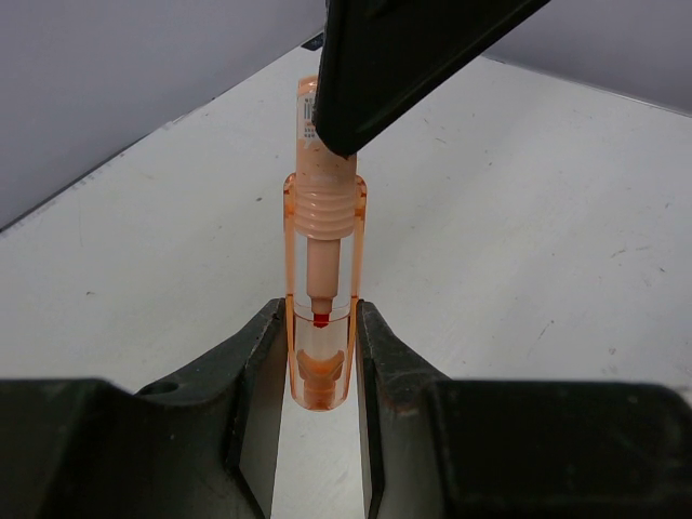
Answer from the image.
<question>Please tell me the depth of the orange marker at (321, 233) as seen from the camera. Measure in cm. Number only.</question>
<answer>13.2</answer>
<question>Find the depth of the point at (389, 150). Measure in cm. Number only.</question>
<answer>51.3</answer>
<question>In terms of depth, which comes first from the camera: the point at (284, 18) or the point at (591, 354)?</question>
<answer>point at (591, 354)</answer>
<question>So how far away from us is the point at (198, 37) in this picture in cm? Number only.</question>
<answer>60.6</answer>
<question>Is the point at (398, 42) farther from the camera than the point at (103, 249), or is it the other way around?</question>
<answer>point at (103, 249)</answer>
<question>Distance from the orange marker at (321, 233) to the point at (103, 249) in cm? Number only.</question>
<answer>43.5</answer>
